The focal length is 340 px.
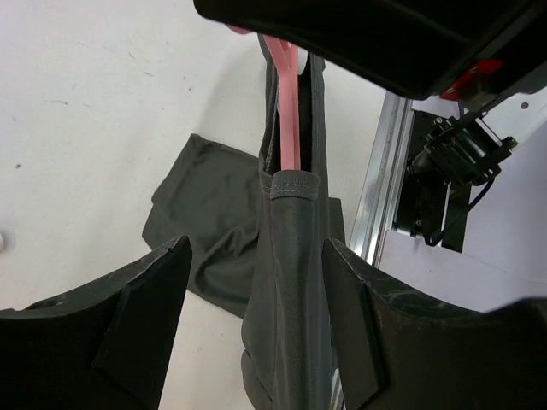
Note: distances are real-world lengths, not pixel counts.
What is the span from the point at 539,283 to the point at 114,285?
613mm

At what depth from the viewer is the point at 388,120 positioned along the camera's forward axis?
54.0 cm

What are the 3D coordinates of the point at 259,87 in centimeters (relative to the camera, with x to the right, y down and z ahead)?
(-1.2, -19.2, 53.2)

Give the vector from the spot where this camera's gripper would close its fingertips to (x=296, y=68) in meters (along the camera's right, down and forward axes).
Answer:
(0.021, -0.092, 0.031)

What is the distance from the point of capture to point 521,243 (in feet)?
1.675

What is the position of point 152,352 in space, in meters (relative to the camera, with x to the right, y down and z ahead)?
(-0.036, 0.045, 0.104)

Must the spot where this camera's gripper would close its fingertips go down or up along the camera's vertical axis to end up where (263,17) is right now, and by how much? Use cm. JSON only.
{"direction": "up", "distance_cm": 7.5}

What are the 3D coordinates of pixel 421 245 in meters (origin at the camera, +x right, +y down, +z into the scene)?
(0.226, 0.055, 0.488)

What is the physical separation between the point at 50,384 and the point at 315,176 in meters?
0.139

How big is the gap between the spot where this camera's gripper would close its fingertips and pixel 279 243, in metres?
0.018

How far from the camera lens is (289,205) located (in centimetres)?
16.4

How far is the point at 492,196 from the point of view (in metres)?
0.525

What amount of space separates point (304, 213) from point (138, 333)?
0.314 ft

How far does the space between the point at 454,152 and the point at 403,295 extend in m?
0.368

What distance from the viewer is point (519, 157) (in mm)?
545

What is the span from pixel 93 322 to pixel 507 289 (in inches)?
22.87

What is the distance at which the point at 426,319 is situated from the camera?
0.058 m

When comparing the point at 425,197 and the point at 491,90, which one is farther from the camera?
the point at 425,197

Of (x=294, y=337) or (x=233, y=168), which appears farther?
(x=233, y=168)

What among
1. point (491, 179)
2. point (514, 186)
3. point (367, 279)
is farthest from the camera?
point (514, 186)

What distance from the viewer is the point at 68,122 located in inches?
19.27

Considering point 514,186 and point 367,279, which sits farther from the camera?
point 514,186

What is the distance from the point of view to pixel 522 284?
1.621ft

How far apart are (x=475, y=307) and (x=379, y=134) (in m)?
0.292

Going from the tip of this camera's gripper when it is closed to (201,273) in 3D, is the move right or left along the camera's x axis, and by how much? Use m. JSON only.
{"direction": "left", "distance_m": 0.082}

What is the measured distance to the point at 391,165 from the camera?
1.708ft

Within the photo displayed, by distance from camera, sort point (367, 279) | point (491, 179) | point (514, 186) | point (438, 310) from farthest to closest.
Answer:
point (514, 186) → point (491, 179) → point (367, 279) → point (438, 310)
